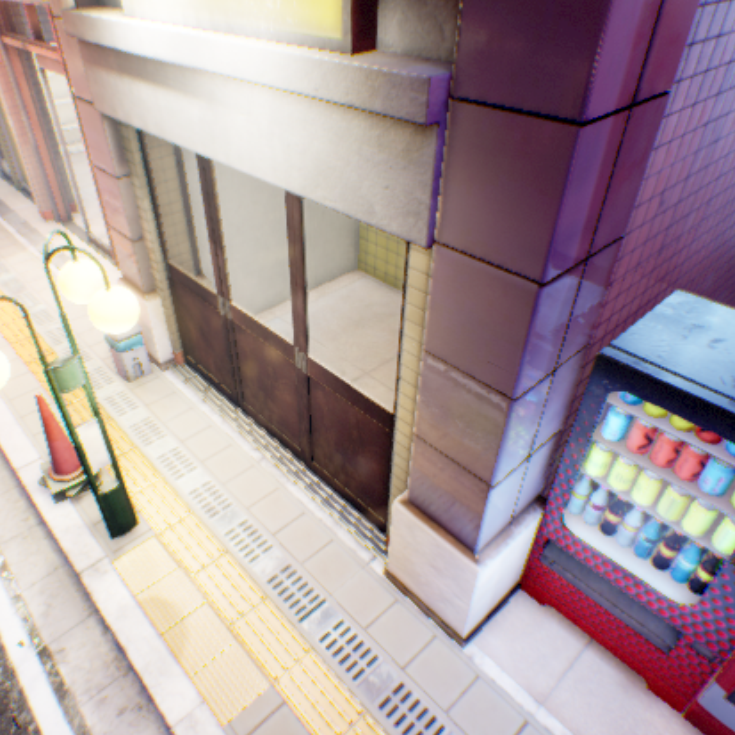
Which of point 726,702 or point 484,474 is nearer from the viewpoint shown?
point 484,474

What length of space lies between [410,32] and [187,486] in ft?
12.4

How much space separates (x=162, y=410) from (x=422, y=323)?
3.47 metres

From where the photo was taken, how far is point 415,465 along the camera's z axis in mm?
3388

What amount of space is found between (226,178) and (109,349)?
92.5 inches

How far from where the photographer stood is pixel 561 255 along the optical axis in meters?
2.26

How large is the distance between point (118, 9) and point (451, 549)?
4320 mm

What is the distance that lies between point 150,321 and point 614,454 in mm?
4332

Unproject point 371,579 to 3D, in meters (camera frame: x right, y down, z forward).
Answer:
(0.01, 1.54, 4.15)

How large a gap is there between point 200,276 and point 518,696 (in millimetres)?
4611

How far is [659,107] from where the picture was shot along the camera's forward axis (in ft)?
7.46

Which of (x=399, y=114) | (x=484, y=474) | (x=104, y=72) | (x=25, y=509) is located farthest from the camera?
(x=25, y=509)

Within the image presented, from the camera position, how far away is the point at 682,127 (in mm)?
2851

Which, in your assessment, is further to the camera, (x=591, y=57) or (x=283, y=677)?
(x=283, y=677)

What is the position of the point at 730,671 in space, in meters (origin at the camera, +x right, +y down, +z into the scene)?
(1.86, 1.58, 3.13)

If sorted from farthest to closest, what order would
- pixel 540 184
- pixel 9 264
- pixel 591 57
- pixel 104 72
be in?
pixel 9 264 > pixel 104 72 > pixel 540 184 > pixel 591 57

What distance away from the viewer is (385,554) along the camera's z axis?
428 cm

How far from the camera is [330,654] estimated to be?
371cm

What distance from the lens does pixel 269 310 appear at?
7.00m

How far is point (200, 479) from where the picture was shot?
4812 millimetres

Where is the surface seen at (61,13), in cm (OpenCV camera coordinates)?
(-226, -260, 400)

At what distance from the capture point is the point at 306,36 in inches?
101

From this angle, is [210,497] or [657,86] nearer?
[657,86]
